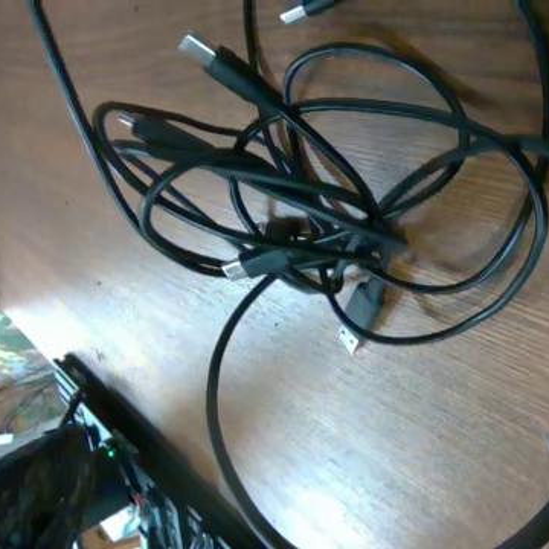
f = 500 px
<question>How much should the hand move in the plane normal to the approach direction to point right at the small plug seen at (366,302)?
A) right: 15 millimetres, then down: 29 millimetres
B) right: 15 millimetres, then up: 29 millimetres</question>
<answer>A)</answer>
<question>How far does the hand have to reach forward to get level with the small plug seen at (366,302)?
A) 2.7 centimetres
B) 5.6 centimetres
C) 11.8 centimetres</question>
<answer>C)</answer>
